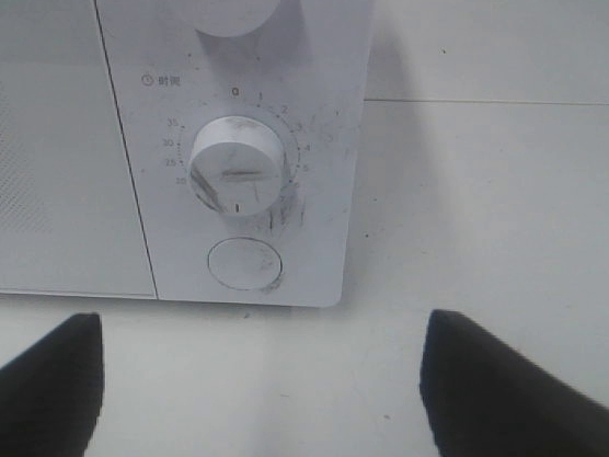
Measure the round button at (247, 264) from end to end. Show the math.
Physical size ≈ 3.4 cm
Endpoints: (208, 264), (280, 264)
Size in pixels = 280 - 208 = 72 px
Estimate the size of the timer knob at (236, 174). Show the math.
Physical size ≈ 3.9 cm
Endpoints: (236, 116), (236, 215)
Size in pixels = 215 - 116 = 99 px
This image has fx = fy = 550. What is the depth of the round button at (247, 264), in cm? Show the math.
Distance from the camera = focal length * physical size / size in pixels = 550 * 3.4 / 72 = 26.0 cm
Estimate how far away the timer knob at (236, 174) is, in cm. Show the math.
Distance from the camera = focal length * physical size / size in pixels = 550 * 3.9 / 99 = 21.7 cm
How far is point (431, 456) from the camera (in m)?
0.24
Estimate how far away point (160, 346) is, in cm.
28.1
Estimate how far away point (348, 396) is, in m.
0.26
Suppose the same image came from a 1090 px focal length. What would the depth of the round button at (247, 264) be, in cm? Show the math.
Distance from the camera = focal length * physical size / size in pixels = 1090 * 3.4 / 72 = 51.5 cm
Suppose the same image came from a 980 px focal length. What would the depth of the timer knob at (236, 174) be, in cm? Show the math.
Distance from the camera = focal length * physical size / size in pixels = 980 * 3.9 / 99 = 38.6 cm
